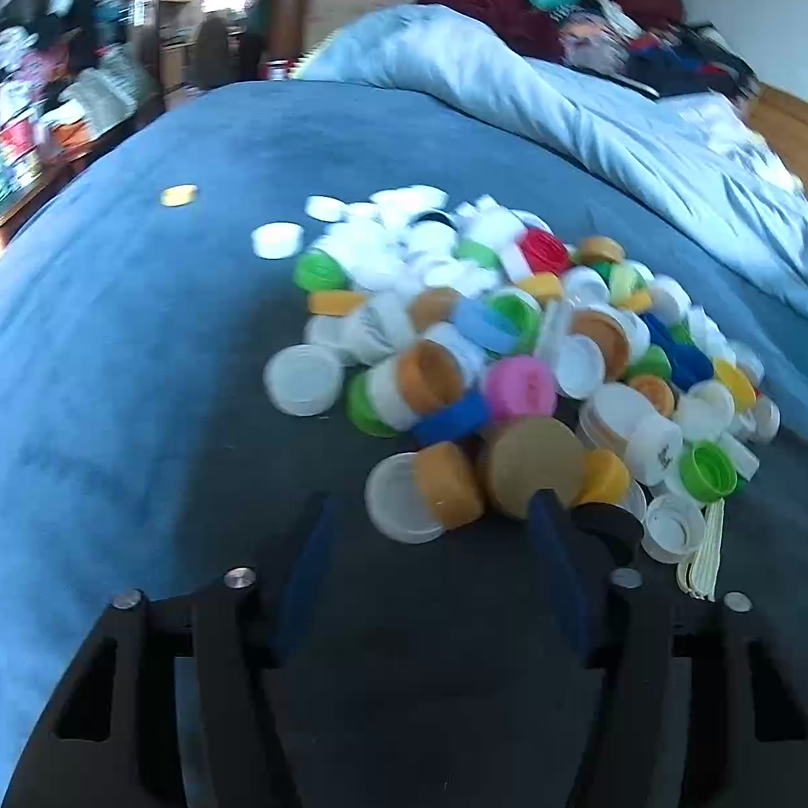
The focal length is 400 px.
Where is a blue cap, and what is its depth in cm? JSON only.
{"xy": [459, 419], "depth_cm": 14.4}
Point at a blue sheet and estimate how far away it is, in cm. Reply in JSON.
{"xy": [93, 440], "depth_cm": 13.2}
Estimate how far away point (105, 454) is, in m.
0.130
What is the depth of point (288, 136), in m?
0.426
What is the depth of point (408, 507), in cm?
13.5
